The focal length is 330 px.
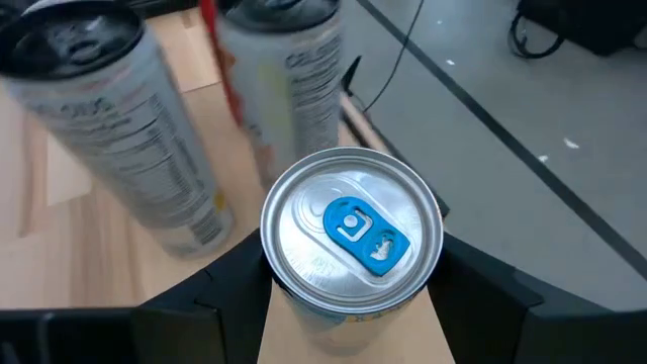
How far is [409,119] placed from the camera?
1569 mm

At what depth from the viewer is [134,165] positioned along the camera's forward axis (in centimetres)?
14.8

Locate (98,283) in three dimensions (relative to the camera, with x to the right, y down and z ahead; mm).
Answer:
(-187, 84, 274)

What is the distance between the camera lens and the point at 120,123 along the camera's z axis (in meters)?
0.13

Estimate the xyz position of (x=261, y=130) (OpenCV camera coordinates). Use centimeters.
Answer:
(-3.1, -2.8, 17.2)

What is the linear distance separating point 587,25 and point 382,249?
2.38m

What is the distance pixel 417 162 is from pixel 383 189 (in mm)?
1390

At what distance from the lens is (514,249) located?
3.898 feet

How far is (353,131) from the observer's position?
0.33 metres

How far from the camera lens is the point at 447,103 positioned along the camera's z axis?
1.63 metres

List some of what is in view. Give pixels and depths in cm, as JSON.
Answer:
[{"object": "blue-tab can", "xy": [352, 232], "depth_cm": 8.8}]

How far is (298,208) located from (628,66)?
8.031 ft

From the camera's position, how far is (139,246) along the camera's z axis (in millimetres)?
292

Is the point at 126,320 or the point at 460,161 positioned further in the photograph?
the point at 460,161

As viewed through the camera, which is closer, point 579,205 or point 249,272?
point 249,272

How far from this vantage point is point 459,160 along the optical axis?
4.683 feet

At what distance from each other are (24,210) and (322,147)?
0.32 metres
